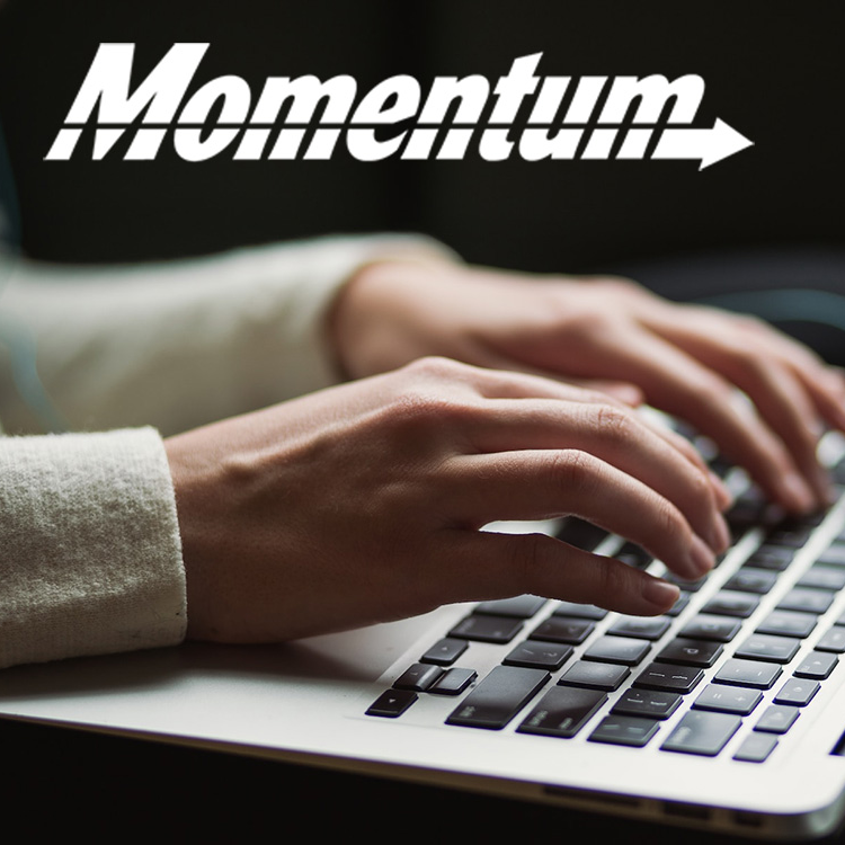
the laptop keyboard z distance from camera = 51 centimetres.
